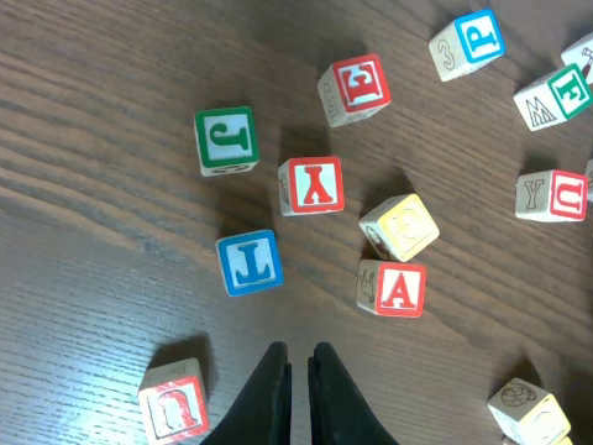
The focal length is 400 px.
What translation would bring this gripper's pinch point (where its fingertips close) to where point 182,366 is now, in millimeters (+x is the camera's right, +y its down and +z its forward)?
(-62, 45, 123)

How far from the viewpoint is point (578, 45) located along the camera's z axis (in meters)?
0.29

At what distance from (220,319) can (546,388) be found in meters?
0.24

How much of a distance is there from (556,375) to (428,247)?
5.55 inches

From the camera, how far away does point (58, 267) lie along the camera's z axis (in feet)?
0.71

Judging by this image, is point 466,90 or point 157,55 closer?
point 157,55

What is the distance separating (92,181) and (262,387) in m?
0.19

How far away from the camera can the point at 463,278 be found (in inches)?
10.82

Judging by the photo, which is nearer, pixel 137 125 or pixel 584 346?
pixel 137 125

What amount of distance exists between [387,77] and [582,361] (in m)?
0.25

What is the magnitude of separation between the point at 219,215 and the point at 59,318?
0.334 feet

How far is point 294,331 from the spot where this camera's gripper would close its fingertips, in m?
0.15

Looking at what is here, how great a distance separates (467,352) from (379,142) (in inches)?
6.11

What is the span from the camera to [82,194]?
8.67 inches

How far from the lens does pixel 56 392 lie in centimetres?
21.4

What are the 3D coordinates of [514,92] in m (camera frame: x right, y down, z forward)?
(0.158, -0.095, 0.289)

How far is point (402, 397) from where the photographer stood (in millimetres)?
261

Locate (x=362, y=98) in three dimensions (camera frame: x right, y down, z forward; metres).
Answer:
(0.037, -0.071, 0.228)

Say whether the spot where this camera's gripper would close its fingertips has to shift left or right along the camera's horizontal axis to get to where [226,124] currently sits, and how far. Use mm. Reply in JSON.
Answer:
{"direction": "left", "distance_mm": 36}

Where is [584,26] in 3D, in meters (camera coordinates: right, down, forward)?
(0.223, -0.151, 0.306)

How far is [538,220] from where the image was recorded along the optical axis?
29.0 cm

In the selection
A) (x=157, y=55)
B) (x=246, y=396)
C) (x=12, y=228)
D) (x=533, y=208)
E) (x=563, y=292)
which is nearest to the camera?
(x=246, y=396)

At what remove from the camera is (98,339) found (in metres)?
0.22

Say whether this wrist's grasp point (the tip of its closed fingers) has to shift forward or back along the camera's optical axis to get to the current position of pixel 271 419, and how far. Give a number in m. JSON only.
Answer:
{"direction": "back", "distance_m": 0.033}

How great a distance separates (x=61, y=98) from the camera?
0.22 metres

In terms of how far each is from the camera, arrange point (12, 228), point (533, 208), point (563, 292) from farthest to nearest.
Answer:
point (563, 292) > point (533, 208) > point (12, 228)
